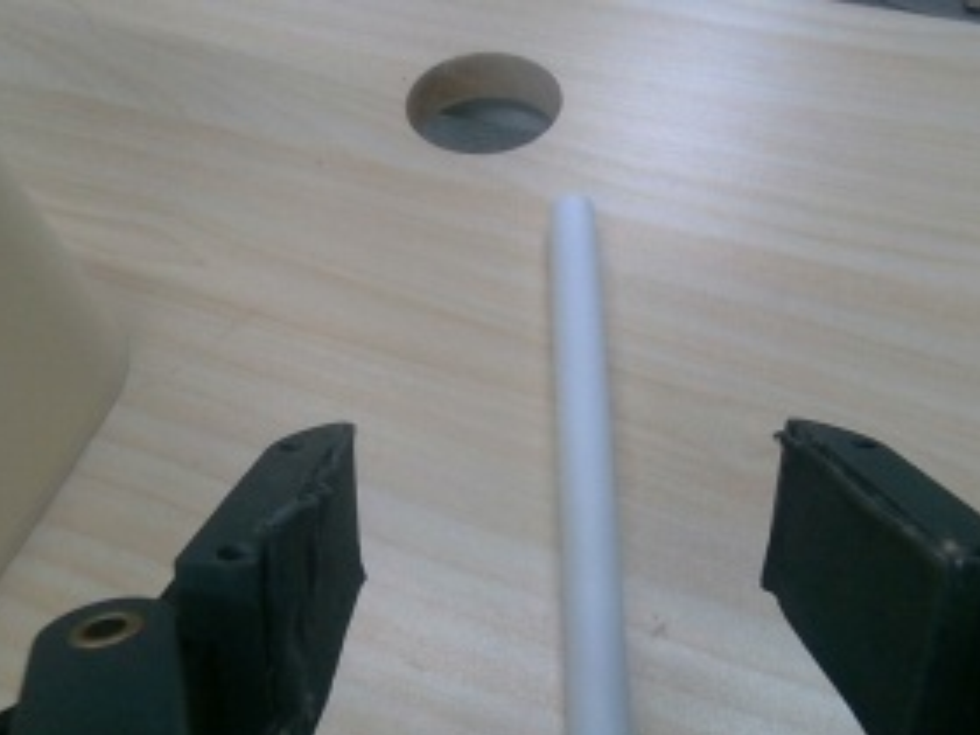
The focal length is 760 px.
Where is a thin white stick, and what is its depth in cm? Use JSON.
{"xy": [579, 351], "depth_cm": 18.6}
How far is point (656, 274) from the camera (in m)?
0.206
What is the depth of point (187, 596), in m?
0.068
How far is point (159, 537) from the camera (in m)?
0.175
